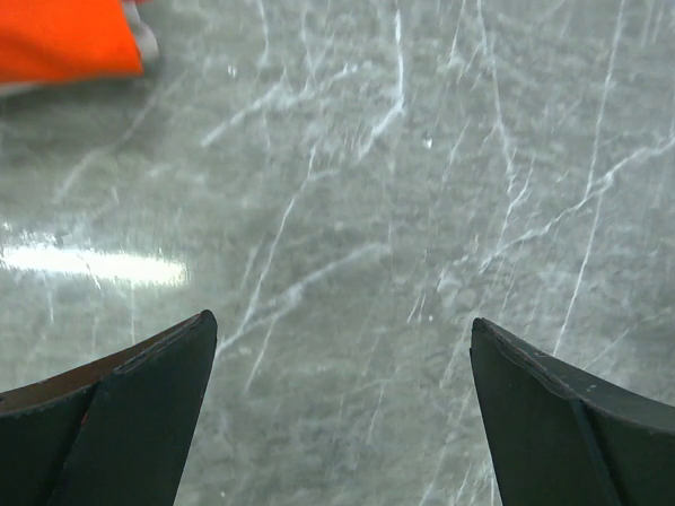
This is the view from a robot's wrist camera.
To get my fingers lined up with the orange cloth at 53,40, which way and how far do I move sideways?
left 14.6cm
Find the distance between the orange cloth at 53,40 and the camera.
21.4cm
